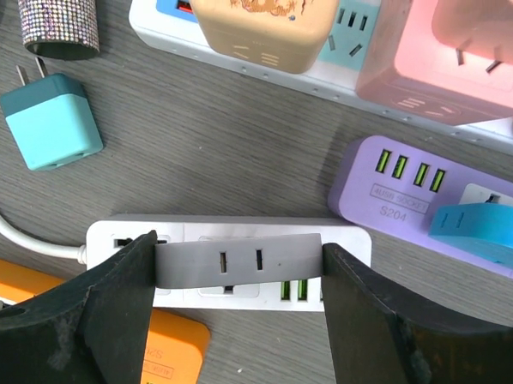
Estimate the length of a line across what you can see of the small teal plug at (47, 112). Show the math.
Physical size ≈ 4.7 cm
Edges: (35, 81), (67, 163)
Apparent size = √((67 − 35)² + (163 − 81)²) = 88 px
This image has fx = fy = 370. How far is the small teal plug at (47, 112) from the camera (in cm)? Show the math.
Distance = focal length × physical size ÷ apparent size = 370 × 4.7 ÷ 88 = 19.8 cm
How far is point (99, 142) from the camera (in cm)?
22.2
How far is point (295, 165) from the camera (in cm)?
22.8
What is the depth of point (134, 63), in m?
0.225
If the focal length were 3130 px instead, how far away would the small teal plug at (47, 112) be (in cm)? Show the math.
Distance = focal length × physical size ÷ apparent size = 3130 × 4.7 ÷ 88 = 167.2 cm
